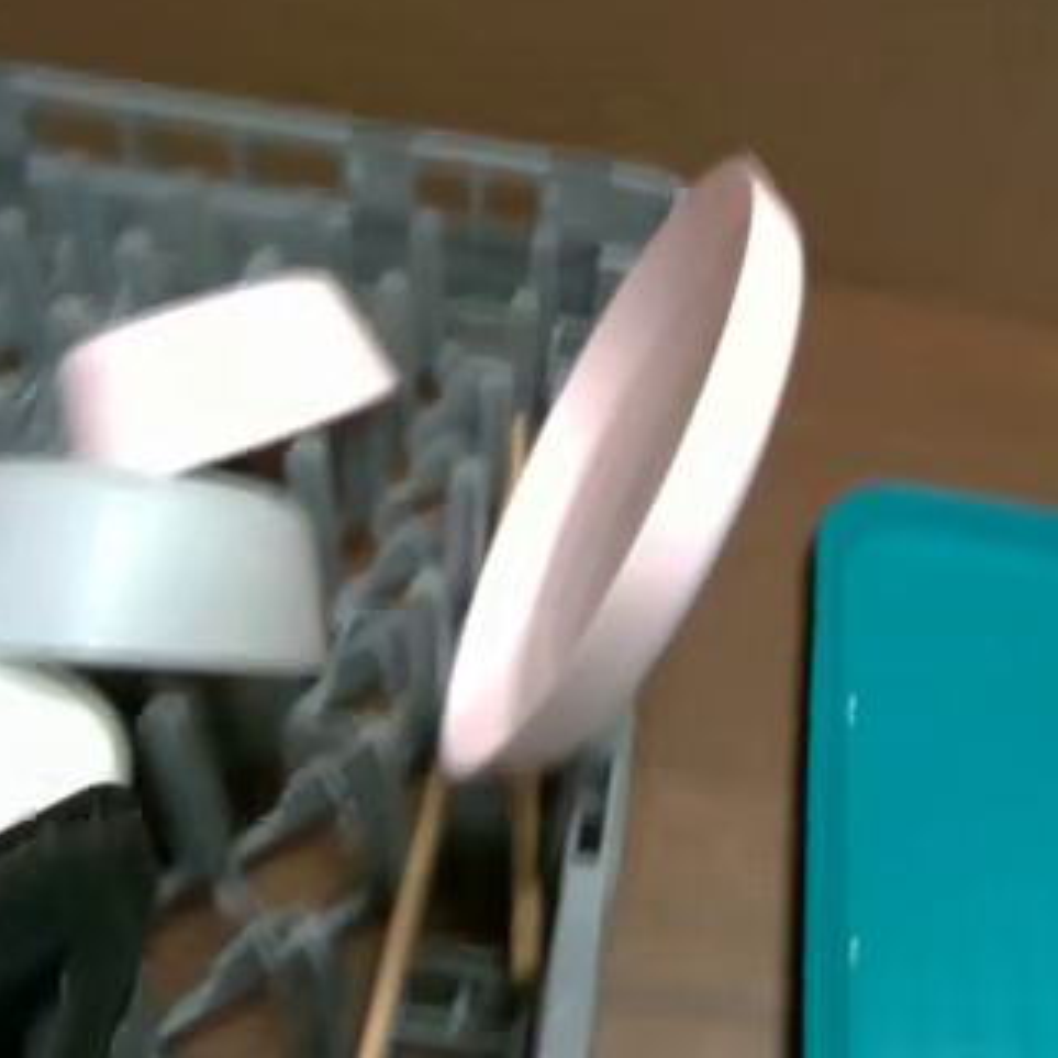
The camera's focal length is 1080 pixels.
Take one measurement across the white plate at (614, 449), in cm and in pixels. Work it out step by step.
Actual span ≈ 14.8 cm
Edges: (498, 765), (770, 194)
Span in the image = √((770 − 498)² + (765 − 194)²) = 632 px
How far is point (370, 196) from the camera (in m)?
0.510
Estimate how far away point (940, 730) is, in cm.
40.7
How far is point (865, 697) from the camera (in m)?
0.414
